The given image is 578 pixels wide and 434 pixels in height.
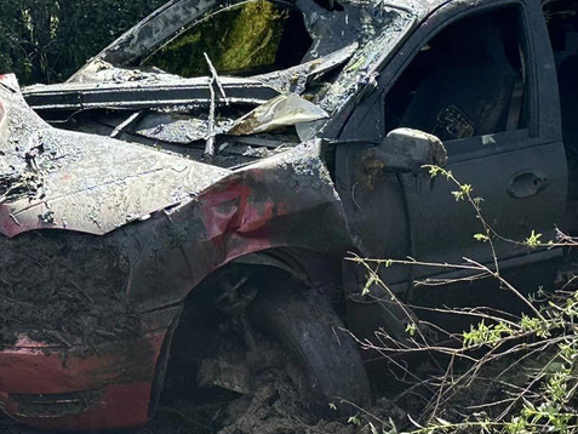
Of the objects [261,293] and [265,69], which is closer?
[261,293]

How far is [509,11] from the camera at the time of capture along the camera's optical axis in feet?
19.7

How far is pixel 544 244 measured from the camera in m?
5.61

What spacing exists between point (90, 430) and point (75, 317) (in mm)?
540

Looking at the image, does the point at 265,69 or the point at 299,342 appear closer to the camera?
the point at 299,342

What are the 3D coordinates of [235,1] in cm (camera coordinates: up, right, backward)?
(102, -25, -669)

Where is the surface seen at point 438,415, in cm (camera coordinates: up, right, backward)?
(-78, 58, -550)

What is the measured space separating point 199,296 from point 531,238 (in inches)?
49.7

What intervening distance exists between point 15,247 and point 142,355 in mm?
573

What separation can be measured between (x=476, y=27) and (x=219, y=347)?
5.89 feet

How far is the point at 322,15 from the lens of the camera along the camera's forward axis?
605 cm

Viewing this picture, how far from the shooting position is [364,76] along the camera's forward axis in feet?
18.2

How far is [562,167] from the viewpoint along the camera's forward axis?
5921 millimetres

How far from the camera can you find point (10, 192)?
4942mm

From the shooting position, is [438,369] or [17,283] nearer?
[17,283]

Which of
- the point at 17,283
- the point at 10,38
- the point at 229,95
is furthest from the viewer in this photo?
the point at 10,38

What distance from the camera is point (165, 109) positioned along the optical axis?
19.1 feet

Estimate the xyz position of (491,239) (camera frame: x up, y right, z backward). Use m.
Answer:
(-0.09, 0.82, -5.72)

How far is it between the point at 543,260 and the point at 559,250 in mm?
86

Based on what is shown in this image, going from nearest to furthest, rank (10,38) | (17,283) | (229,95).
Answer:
(17,283) → (229,95) → (10,38)

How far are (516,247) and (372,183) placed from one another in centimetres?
79

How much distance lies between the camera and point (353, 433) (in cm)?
523

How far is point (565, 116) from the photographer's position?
6625 millimetres
